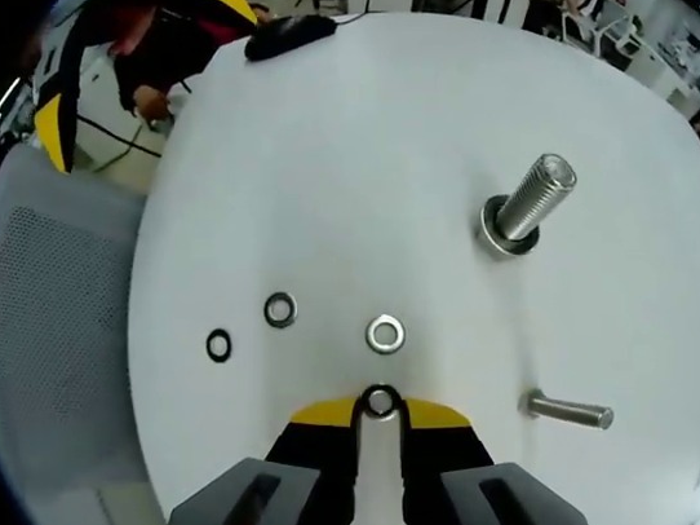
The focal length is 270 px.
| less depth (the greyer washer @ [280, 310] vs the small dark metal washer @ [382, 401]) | The small dark metal washer |
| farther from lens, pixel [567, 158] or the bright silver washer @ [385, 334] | Pixel [567, 158] |
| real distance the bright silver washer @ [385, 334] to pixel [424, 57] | 10 inches |
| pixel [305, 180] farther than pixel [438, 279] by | 1 inch |
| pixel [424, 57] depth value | 8 inches |
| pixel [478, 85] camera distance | 7 inches |
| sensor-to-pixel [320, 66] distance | 8 inches |
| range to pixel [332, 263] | 6 inches |
